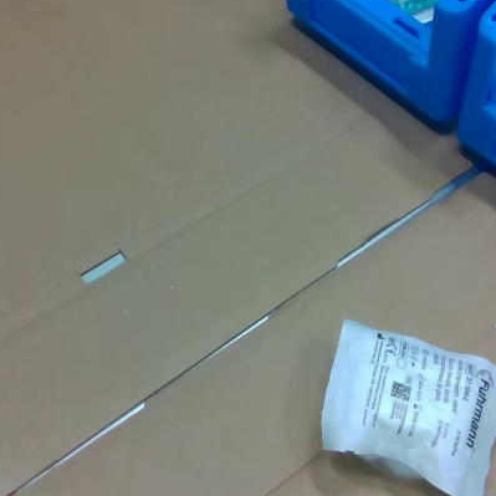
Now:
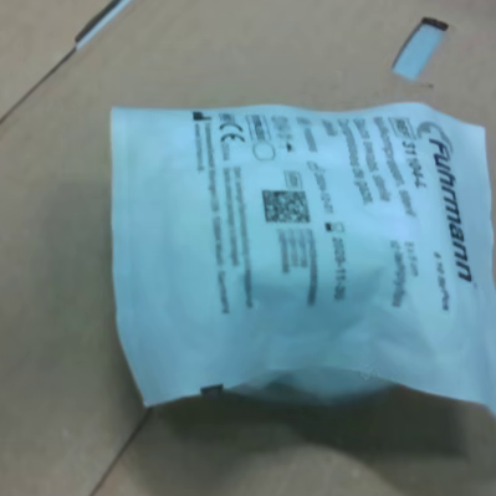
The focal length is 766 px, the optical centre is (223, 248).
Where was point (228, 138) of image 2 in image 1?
[388, 351]
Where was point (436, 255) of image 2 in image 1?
[458, 432]
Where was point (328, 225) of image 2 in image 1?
[415, 405]
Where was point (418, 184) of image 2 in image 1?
[464, 399]
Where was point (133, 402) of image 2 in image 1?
[317, 446]
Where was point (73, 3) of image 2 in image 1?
[343, 240]
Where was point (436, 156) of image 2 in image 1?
[481, 387]
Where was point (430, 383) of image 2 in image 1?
[436, 481]
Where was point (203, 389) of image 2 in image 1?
[346, 451]
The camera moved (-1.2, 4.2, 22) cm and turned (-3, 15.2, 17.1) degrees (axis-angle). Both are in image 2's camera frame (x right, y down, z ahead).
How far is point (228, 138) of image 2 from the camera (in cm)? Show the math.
Match in image 1: (388, 351)
Lens distortion: small
Without the rotation = (388, 351) rotated by (3, -15.2, -17.1) degrees = (201, 287)
Disparity in y = 287 − 138 = 149 px
Pixels from centre = 287 − 248 = 39 px
Depth = (focal length × move down − pixels from centre × move ahead) ÷ disparity = (766 × 4.2 − 39 × 22) ÷ 149 = (3217.2 − 858) ÷ 149 = 2359.2 ÷ 149 = 15.8 cm
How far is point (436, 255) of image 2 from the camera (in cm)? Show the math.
Match in image 1: (458, 432)
Lens distortion: small
Without the rotation = (458, 432) rotated by (3, -15.2, -17.1) degrees = (284, 339)
Disparity in x = 284 − 436 = -152 px
Pixels from centre = 284 − 223 = 61 px
Depth = (focal length × move right − pixels from centre × move ahead) ÷ disparity = (766 × (-1.2) − 61 × 22) ÷ (-152) = (-919.2 − 1342) ÷ (-152) = -2261.2 ÷ (-152) = 14.9 cm
